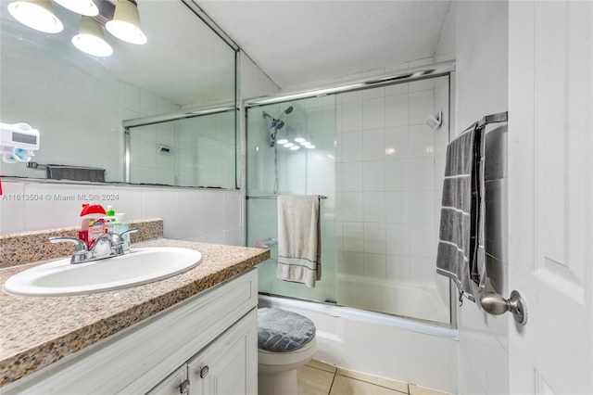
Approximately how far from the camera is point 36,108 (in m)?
0.75

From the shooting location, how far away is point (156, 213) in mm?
1125

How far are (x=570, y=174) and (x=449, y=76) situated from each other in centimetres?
129

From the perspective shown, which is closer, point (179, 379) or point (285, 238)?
point (179, 379)

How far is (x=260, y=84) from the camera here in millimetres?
2145

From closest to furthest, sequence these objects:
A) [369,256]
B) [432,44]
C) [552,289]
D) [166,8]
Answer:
1. [552,289]
2. [166,8]
3. [432,44]
4. [369,256]

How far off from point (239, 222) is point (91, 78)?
46.4 inches

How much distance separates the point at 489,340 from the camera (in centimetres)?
84

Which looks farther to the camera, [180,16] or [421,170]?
[421,170]

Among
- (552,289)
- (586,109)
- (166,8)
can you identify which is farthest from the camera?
(166,8)

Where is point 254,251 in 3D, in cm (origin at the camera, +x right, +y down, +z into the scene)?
(-16, 20, 85)

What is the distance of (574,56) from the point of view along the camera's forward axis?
0.32 metres

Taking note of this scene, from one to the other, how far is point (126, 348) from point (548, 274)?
29.2 inches

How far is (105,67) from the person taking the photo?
3.11 feet

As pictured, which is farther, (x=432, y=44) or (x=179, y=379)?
(x=432, y=44)

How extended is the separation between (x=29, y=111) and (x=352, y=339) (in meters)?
1.79

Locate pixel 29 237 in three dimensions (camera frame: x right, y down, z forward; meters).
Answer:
(-0.80, 0.12, 0.69)

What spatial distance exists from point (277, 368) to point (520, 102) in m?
1.23

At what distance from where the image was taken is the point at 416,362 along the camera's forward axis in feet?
4.17

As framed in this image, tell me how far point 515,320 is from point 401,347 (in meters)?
1.06

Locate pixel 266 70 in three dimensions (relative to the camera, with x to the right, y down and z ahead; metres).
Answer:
(-0.28, -1.20, 2.16)

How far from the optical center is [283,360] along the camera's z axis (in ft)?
3.34

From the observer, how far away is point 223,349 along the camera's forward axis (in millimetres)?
673
